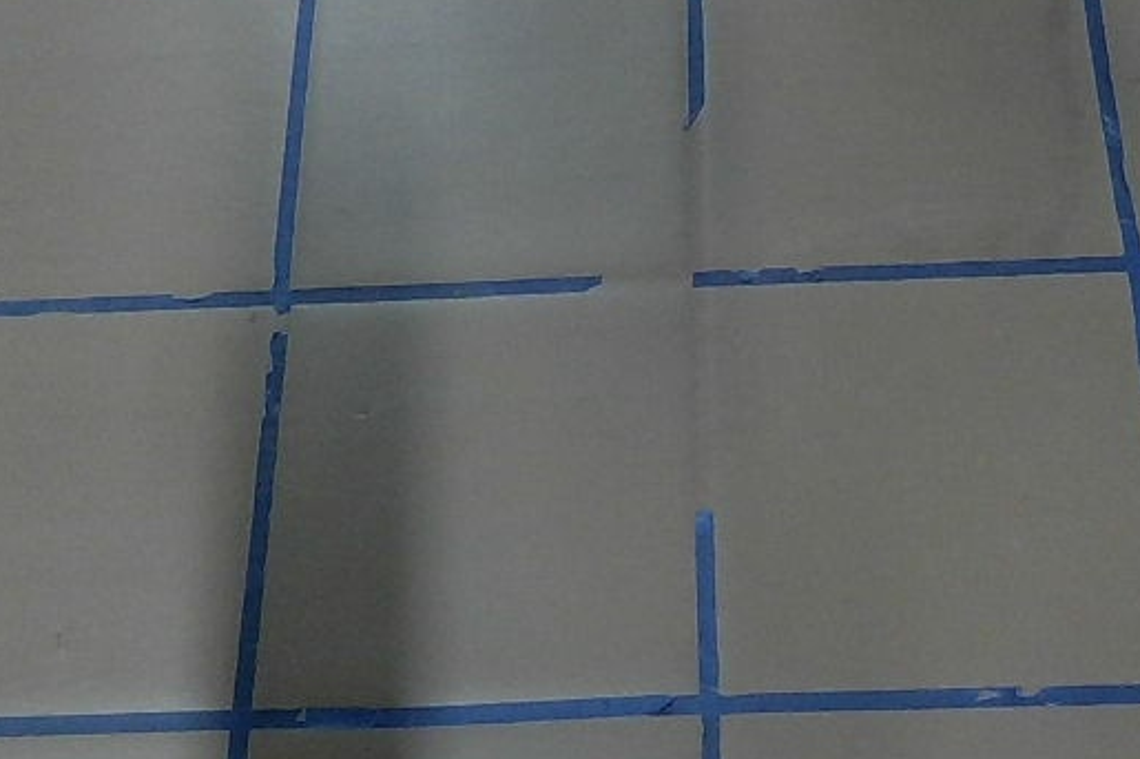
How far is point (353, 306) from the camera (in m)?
0.89
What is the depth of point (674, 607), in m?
0.81
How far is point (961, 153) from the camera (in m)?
0.91
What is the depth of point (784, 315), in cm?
87.0
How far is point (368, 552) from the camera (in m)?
0.83
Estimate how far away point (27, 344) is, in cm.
89.4
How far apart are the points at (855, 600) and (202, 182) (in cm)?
46.0
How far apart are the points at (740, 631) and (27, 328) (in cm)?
44.8
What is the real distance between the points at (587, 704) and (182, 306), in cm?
33.4
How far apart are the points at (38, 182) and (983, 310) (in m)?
0.57
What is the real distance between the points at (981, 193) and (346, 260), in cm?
37.2
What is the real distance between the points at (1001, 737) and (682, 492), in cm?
20.5
